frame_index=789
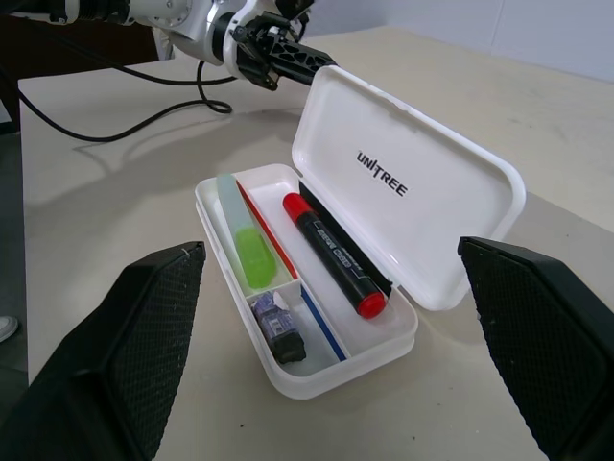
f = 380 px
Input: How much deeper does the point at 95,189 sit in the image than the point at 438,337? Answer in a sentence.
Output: Subtracting the depth of the point at 438,337 from that of the point at 95,189 gives 128 mm.
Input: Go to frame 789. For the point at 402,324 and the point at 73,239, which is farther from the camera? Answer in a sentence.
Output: Of the two, the point at 402,324 and the point at 73,239, the farther is the point at 73,239.
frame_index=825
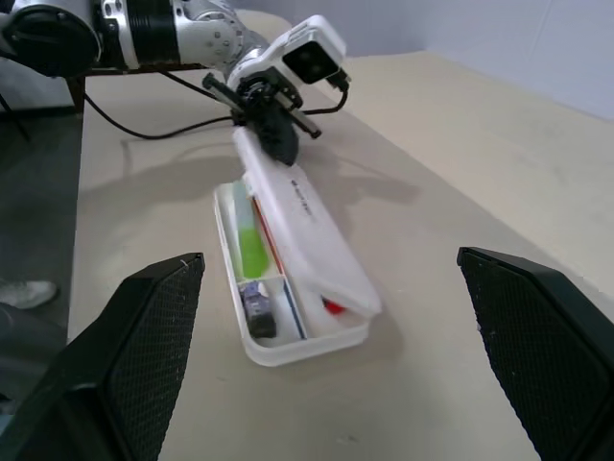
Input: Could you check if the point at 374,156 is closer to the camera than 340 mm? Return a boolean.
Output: false
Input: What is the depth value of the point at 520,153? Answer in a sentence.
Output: Relative to the camera, the point at 520,153 sits at a depth of 502 mm.
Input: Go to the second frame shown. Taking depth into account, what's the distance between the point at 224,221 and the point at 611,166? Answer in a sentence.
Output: The segment joining the point at 224,221 and the point at 611,166 has a length of 488 mm.
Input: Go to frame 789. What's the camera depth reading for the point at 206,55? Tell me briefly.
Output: The depth of the point at 206,55 is 379 mm.
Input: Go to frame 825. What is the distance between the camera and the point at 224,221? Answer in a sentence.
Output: Judging by eye, the point at 224,221 is 356 mm from the camera.
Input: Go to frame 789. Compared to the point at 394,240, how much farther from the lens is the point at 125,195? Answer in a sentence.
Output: From the viewpoint, the point at 125,195 is farther than the point at 394,240 by approximately 96 mm.
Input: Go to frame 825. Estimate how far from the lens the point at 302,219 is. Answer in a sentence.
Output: The range from the camera to the point at 302,219 is 283 mm.
